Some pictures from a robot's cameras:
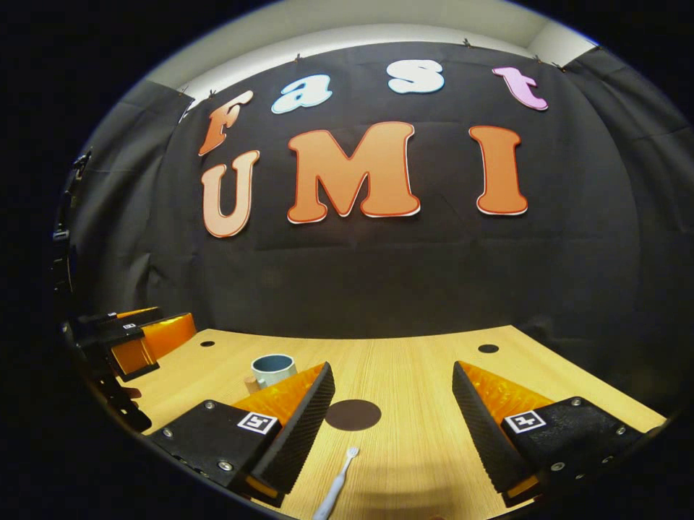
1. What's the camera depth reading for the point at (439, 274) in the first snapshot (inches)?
roughly 21.5 inches
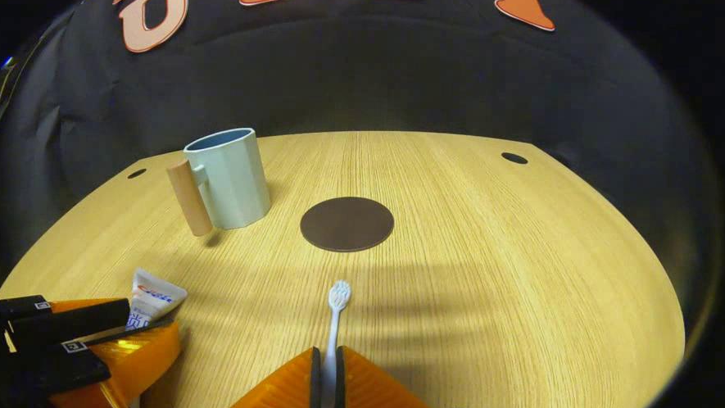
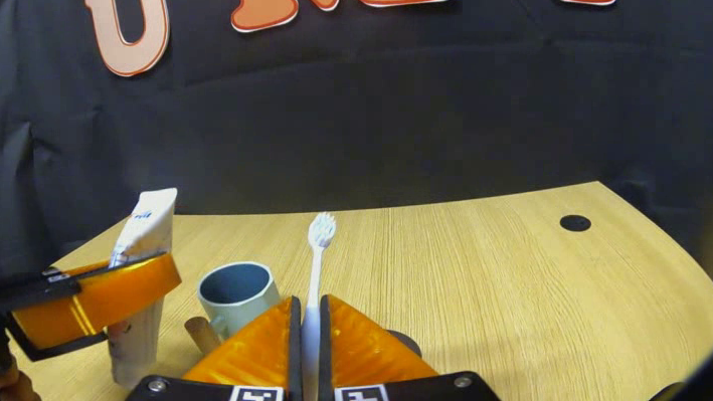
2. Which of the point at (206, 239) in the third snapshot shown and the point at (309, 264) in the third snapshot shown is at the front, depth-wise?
the point at (309, 264) in the third snapshot shown
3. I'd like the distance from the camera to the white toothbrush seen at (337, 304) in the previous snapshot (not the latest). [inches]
roughly 6.6 inches
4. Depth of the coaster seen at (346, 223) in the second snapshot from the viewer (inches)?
roughly 10.1 inches
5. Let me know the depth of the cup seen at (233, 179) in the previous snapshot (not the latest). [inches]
roughly 8.6 inches
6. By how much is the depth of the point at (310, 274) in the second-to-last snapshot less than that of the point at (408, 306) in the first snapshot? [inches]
14.9 inches
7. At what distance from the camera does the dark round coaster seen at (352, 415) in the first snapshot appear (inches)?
roughly 11.4 inches
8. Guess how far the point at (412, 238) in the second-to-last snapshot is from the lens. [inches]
roughly 9.5 inches
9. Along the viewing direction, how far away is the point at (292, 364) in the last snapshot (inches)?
roughly 3.8 inches
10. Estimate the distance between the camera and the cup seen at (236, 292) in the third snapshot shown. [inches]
roughly 11.1 inches
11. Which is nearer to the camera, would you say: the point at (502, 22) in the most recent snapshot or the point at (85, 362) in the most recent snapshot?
the point at (85, 362) in the most recent snapshot
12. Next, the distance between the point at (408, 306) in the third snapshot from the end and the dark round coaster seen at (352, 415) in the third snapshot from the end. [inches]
roughly 14.1 inches
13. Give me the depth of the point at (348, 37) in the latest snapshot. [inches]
roughly 16.4 inches
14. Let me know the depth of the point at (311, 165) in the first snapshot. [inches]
roughly 23.0 inches
